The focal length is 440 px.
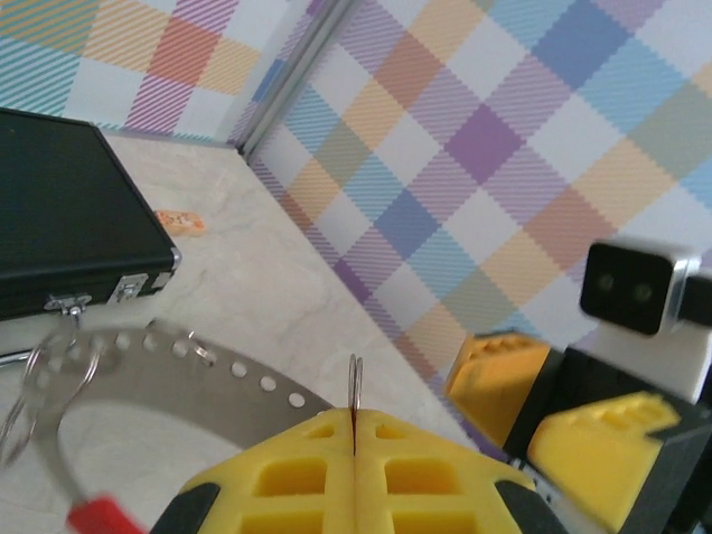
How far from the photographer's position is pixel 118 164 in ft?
1.500

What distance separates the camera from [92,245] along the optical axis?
0.366 m

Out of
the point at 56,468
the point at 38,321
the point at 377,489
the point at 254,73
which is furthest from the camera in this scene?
the point at 254,73

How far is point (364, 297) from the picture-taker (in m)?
0.803

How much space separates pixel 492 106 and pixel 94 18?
534mm

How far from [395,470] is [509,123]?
665 millimetres

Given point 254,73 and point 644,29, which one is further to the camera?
point 254,73

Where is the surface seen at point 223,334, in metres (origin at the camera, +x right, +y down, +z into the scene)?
(-0.146, 0.074, 0.483)

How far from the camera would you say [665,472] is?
0.151 meters

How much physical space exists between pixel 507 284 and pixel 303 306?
12.40 inches

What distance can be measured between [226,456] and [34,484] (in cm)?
14.4

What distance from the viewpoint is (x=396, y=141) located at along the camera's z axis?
737mm

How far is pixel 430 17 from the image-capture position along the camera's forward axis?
2.234ft

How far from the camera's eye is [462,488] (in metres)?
0.062

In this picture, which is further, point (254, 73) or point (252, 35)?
point (254, 73)

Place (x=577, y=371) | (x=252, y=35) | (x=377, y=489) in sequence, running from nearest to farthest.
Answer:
(x=377, y=489) < (x=577, y=371) < (x=252, y=35)

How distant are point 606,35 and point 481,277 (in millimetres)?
366

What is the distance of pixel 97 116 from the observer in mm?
606

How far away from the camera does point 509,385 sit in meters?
0.211

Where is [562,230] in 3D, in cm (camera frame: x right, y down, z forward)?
(29.8, -5.3, 63.4)

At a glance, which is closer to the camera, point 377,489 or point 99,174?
point 377,489

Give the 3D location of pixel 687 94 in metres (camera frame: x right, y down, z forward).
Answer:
(0.410, -0.213, 0.544)

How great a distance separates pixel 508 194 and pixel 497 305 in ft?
0.563
